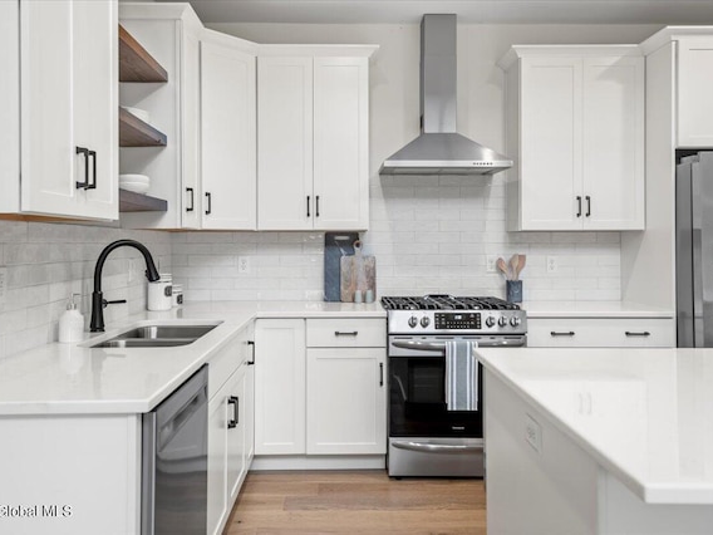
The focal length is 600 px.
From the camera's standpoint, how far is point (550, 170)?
3670 mm

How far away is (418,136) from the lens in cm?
395

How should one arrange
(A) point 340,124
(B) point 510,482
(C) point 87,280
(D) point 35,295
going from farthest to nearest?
(A) point 340,124
(C) point 87,280
(D) point 35,295
(B) point 510,482

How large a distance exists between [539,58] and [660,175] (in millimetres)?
1001

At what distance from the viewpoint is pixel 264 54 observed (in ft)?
11.8

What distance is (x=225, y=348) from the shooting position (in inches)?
97.7

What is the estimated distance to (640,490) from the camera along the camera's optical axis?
2.96ft

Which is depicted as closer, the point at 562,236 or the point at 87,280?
the point at 87,280

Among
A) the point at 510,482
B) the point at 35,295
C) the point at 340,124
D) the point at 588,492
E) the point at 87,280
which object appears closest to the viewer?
the point at 588,492

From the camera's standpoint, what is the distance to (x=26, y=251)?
212cm

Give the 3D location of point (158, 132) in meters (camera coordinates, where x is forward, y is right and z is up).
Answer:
(2.84, -0.94, 0.64)

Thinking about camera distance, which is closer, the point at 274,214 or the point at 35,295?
the point at 35,295

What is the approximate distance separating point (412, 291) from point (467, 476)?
4.03ft

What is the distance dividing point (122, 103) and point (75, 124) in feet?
4.45

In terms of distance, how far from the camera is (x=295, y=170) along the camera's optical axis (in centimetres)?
361

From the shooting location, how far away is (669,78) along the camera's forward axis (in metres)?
3.40

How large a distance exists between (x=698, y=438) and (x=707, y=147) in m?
2.85

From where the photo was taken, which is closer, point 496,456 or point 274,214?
point 496,456

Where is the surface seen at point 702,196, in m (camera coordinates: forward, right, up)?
(3.21, 1.85, 0.38)

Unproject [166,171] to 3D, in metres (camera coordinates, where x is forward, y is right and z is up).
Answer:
(3.01, -0.96, 0.49)

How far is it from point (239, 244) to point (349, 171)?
3.01 ft

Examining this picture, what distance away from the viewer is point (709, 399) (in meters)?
1.38

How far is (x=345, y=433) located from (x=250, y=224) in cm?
135
